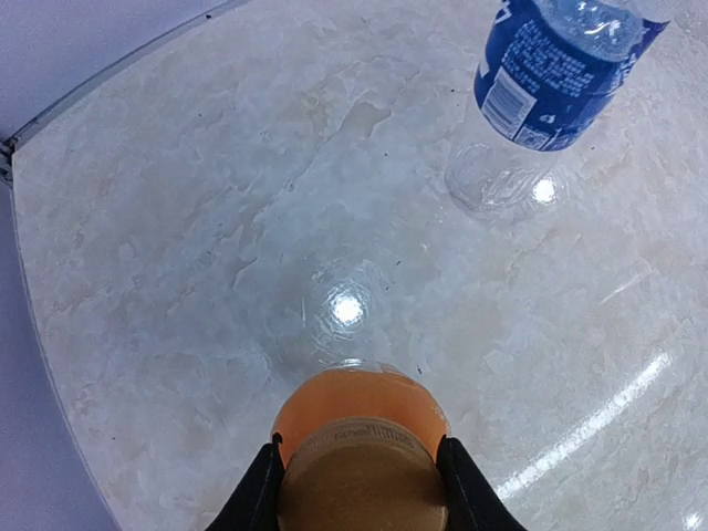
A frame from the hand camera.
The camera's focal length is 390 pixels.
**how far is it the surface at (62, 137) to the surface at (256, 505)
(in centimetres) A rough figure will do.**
About 40 centimetres, straight-line.

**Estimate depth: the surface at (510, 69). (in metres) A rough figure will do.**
Approximately 0.14 metres.

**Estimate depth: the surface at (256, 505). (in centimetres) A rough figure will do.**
It's 7 centimetres away.

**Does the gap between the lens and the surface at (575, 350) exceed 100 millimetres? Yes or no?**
yes

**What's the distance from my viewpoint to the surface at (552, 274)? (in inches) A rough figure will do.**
The camera is 10 inches from the surface at (552, 274).

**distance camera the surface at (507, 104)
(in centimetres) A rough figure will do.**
It's 15 centimetres away.

